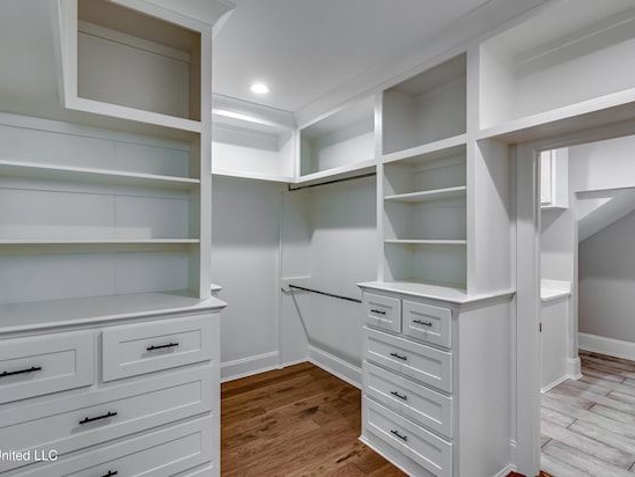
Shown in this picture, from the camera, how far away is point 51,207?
1880 mm

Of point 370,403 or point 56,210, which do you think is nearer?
point 56,210

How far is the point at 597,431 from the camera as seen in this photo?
7.72 ft

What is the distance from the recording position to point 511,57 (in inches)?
79.0

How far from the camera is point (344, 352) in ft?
11.0

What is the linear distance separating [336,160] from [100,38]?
2.07 m

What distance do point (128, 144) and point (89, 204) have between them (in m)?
0.41

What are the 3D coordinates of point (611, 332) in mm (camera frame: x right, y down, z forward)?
(3358, 1077, 3768)

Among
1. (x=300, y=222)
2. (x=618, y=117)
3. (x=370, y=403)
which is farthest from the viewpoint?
(x=300, y=222)

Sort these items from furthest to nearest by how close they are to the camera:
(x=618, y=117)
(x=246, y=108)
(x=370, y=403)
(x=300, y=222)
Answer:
1. (x=300, y=222)
2. (x=246, y=108)
3. (x=370, y=403)
4. (x=618, y=117)

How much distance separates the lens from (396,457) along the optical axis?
82.8 inches

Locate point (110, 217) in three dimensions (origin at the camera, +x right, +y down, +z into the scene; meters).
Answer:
(-1.20, -0.12, 2.02)

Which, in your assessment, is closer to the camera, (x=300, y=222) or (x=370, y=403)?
(x=370, y=403)

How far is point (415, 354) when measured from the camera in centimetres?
198

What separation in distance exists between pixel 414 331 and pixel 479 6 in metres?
1.77

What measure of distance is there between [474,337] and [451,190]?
0.85m

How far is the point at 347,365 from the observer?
331cm

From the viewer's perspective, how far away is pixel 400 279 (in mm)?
2533

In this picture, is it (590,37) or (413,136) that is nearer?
(590,37)

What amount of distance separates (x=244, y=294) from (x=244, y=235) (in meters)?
0.59

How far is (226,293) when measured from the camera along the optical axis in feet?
11.0

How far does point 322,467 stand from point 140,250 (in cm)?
171

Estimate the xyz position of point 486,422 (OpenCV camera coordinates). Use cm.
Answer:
(96, 104, 191)
